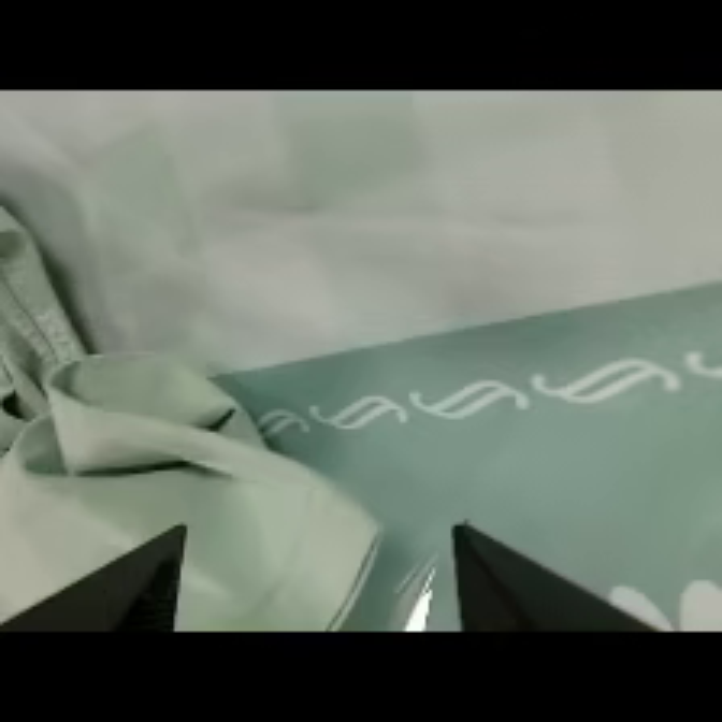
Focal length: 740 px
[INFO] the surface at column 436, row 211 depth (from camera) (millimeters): 184
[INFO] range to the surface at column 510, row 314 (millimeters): 187
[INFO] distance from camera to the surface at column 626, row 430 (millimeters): 183
